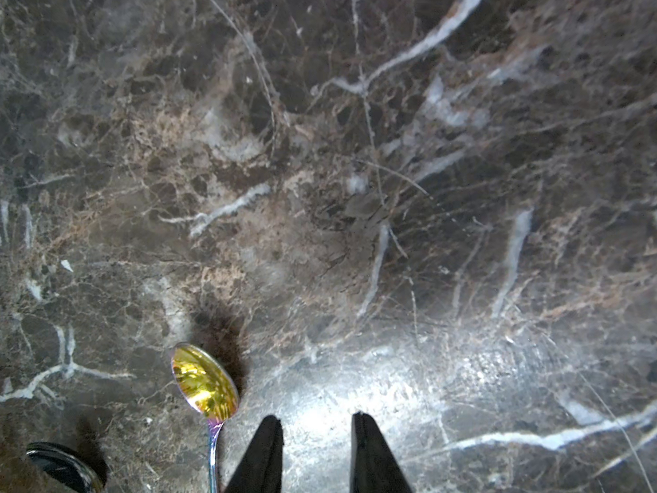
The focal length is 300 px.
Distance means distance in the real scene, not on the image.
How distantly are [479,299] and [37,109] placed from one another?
237mm

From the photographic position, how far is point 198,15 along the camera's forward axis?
13.2 cm

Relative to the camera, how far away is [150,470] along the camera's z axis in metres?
0.175

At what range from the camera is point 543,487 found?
0.136m

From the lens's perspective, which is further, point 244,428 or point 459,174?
point 244,428

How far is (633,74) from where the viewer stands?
0.363 feet

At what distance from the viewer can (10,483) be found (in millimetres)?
201

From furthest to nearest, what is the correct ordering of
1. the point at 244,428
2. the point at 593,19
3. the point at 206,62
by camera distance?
the point at 244,428
the point at 206,62
the point at 593,19

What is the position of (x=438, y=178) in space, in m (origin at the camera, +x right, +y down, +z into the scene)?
(0.044, -0.026, 0.126)

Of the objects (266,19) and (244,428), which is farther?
(244,428)

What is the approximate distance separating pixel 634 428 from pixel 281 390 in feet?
0.498

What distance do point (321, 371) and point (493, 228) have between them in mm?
97

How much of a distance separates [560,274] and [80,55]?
23.7 centimetres

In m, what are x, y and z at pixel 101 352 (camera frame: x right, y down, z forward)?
(-0.135, 0.059, 0.169)

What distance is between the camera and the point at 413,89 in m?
0.123

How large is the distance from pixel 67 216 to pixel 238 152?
0.108 m

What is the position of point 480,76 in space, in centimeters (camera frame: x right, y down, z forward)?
(5.7, -6.0, 11.8)

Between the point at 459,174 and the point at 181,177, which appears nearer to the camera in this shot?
the point at 459,174

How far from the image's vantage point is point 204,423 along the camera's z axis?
163 millimetres

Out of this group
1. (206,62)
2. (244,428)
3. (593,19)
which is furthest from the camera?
(244,428)

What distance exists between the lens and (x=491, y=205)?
12.4cm

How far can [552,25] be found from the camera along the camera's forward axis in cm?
11.3

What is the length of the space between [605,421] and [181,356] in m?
0.186
